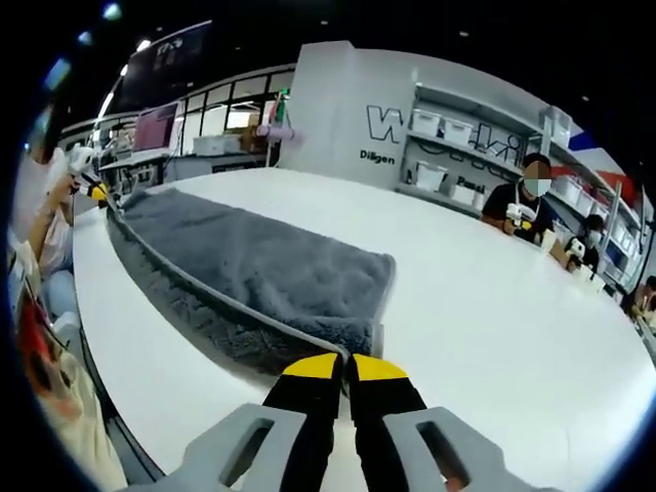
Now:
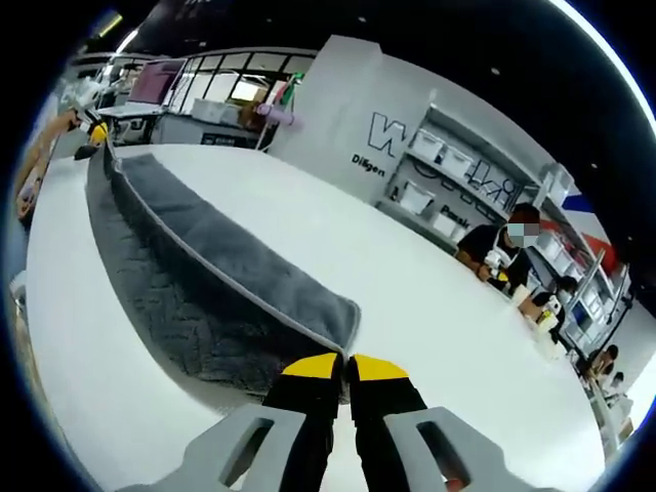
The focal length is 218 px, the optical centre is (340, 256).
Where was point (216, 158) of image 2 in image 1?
[232, 180]
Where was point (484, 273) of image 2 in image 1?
[509, 226]
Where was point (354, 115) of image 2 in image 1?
[349, 113]
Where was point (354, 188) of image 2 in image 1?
[369, 182]
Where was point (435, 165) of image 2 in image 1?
[438, 140]
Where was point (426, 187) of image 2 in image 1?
[437, 163]
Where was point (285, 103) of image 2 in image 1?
[280, 119]
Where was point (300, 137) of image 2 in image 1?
[306, 148]
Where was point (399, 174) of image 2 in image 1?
[408, 158]
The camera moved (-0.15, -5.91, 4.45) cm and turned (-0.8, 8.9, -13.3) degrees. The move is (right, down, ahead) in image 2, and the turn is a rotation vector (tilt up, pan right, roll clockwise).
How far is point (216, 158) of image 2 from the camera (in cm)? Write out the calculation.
Match in image 1: (232, 180)
Lens distortion: too large to triangulate
Depth ≈ 65.0 cm
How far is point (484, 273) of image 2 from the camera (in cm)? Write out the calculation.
Match in image 1: (509, 226)
Lens distortion: too large to triangulate
Depth ≈ 88.5 cm
